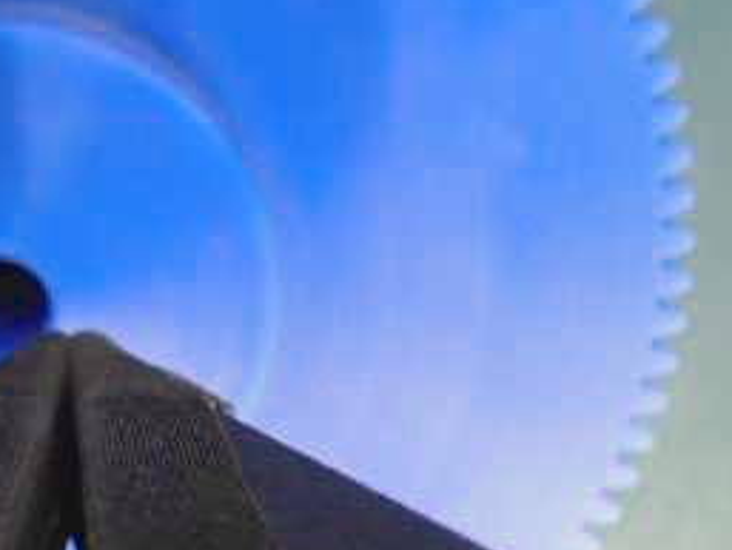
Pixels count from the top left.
<question>For pixel (531, 146) and pixel (220, 514), whose distance to the camera is larger?</question>
<answer>pixel (531, 146)</answer>
<question>What's the z-distance of pixel (440, 306) from the camera?</question>
<answer>8.3 in</answer>
<question>Distance of pixel (662, 163) from the lens?</question>
<answer>8.3 in</answer>
<question>At what distance from the camera does pixel (579, 349) appear?</question>
<answer>8.5 in</answer>
<question>How far do you reckon pixel (229, 58) is from pixel (662, 163)?</question>
<answer>2.0 in</answer>
